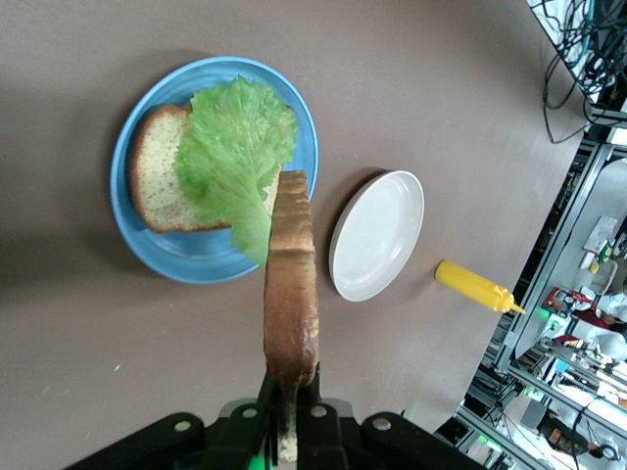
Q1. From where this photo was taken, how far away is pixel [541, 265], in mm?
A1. about 2063 millimeters

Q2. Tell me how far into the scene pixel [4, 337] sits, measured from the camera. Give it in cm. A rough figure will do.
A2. about 28 centimeters

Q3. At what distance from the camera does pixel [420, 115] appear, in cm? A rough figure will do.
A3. about 55 centimeters

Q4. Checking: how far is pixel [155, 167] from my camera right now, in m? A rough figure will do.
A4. about 0.29 meters

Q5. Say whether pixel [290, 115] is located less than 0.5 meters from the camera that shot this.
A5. yes

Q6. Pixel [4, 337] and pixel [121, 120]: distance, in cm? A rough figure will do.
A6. about 18 centimeters

